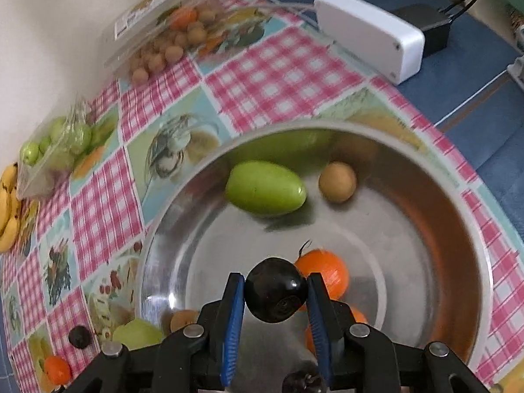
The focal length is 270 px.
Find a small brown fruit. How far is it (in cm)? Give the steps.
Position in the image: (337, 182)
Endpoints: (338, 161), (338, 204)
Size in pixels = 204 - 161 = 43 px
True size ≈ 2.7 cm
Distance = focal length × true size / size in pixels = 270 × 2.7 / 43 = 17.0 cm
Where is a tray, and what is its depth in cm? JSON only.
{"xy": [439, 214], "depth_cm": 13.4}
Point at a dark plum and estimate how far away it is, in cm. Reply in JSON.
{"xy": [303, 387], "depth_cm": 13.1}
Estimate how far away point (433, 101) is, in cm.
17.6
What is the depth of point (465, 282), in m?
0.12
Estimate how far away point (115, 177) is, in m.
0.27
